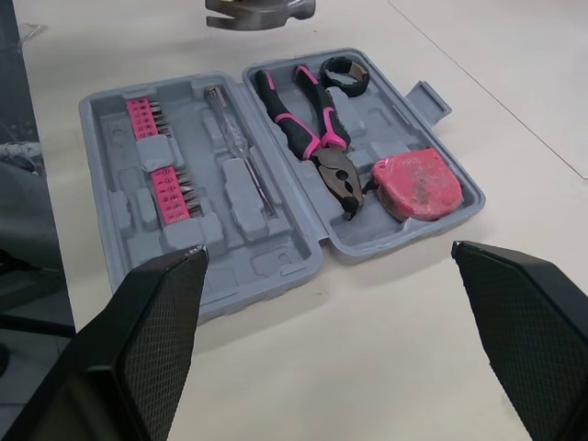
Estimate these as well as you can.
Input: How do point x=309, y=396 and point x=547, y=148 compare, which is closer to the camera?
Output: point x=309, y=396
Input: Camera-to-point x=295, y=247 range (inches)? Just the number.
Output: 9.1
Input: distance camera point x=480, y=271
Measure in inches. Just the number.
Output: 3.5
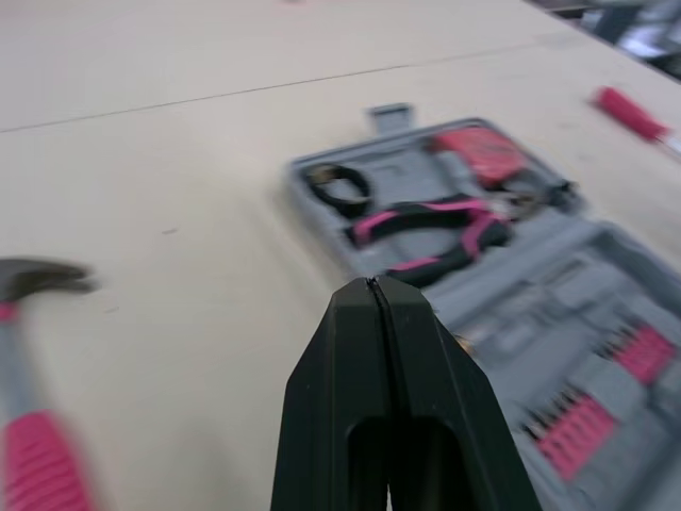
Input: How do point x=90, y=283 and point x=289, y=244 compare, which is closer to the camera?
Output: point x=90, y=283
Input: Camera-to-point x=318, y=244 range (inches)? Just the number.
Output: 9.5
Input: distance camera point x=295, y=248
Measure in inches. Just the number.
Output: 9.4
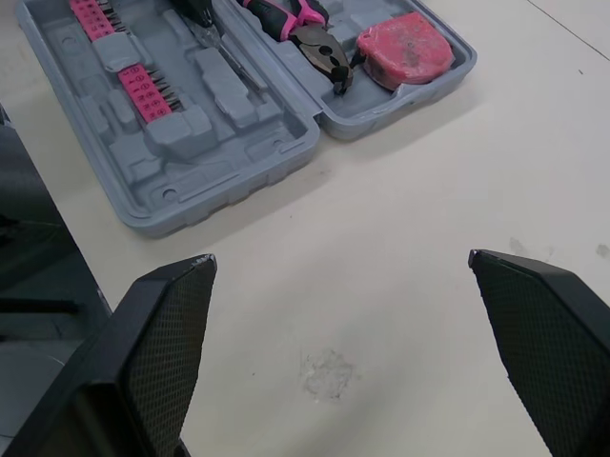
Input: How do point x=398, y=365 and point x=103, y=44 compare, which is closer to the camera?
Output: point x=398, y=365
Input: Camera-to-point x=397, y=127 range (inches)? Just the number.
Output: 9.8
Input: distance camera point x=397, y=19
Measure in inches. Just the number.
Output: 10.3
